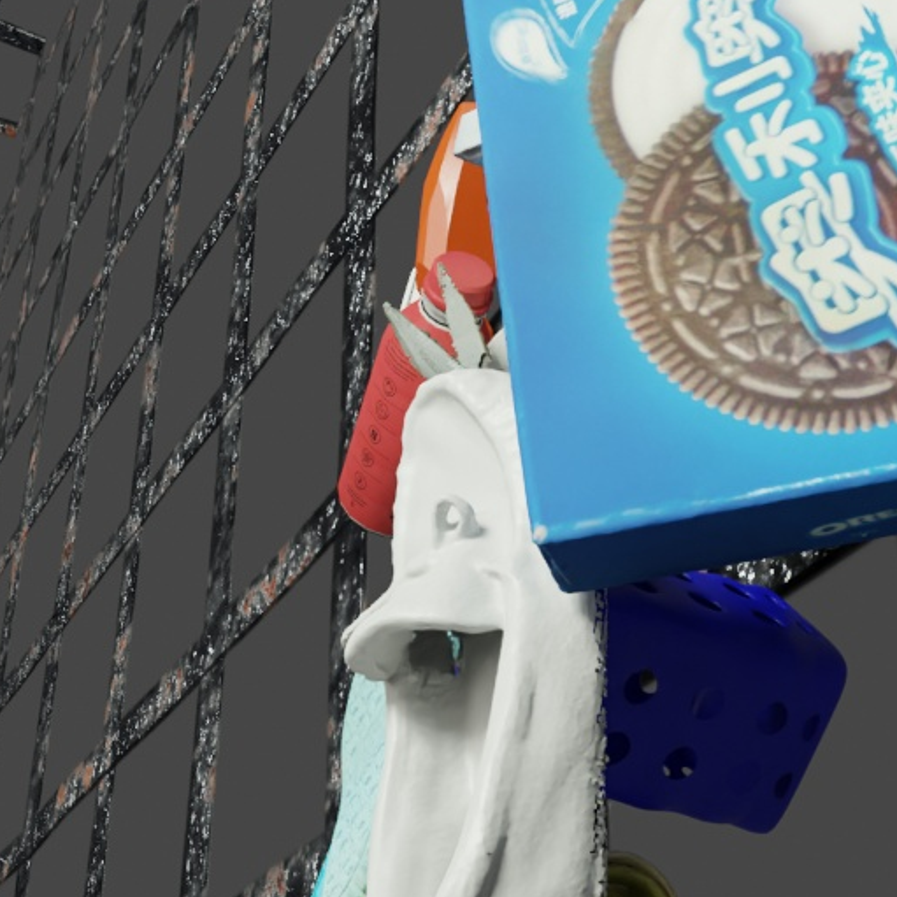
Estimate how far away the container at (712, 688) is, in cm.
61.0
